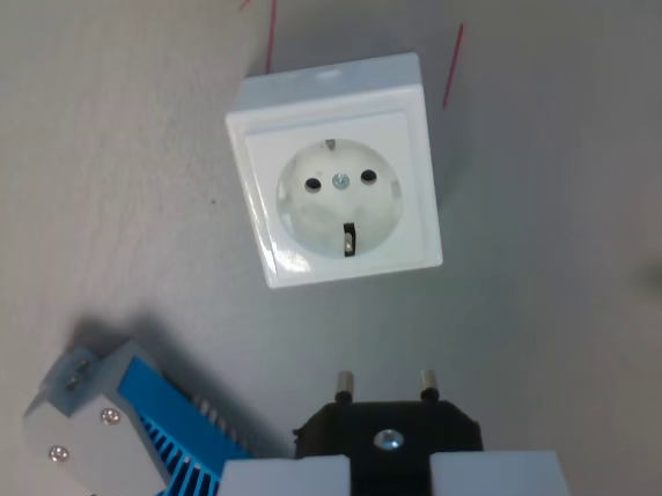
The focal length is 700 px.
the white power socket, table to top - 5.2 centimeters.
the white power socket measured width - 5.9 centimeters.
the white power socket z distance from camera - 23.1 centimeters.
